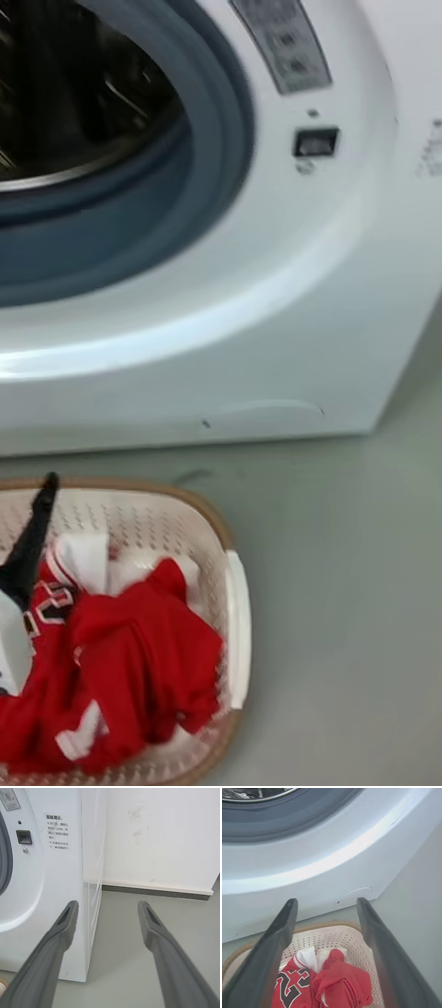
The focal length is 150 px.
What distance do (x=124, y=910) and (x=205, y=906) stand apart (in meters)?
0.51

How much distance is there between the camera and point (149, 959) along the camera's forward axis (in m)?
0.62

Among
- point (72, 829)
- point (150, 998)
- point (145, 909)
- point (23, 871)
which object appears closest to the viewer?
point (145, 909)

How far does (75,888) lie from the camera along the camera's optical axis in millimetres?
273

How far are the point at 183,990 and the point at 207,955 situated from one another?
0.73m

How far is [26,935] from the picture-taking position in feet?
1.20

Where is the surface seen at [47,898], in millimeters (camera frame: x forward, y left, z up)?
(292, 124, -1)

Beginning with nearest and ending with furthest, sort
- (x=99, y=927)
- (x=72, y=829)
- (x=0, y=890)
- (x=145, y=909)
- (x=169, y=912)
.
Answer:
(x=145, y=909)
(x=72, y=829)
(x=0, y=890)
(x=99, y=927)
(x=169, y=912)

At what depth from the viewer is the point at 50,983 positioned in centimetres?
6.5

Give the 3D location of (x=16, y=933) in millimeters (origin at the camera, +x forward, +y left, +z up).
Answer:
(365, 234, -88)

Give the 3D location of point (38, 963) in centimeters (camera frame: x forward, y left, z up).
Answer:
(6.6, 3.2, -2.9)

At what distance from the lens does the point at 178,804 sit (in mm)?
698

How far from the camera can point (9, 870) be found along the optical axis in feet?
0.93

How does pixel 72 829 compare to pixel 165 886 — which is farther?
pixel 165 886

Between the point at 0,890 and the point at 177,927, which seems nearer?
the point at 0,890

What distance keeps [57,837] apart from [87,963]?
397mm

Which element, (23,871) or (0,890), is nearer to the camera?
(23,871)

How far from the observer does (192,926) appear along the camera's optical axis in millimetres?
785

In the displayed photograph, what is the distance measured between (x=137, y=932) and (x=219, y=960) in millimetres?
352

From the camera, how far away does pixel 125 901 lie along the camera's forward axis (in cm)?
92.8

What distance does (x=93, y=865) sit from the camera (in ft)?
1.30

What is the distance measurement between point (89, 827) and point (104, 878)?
2.203 ft

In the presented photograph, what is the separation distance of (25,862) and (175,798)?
0.73 metres
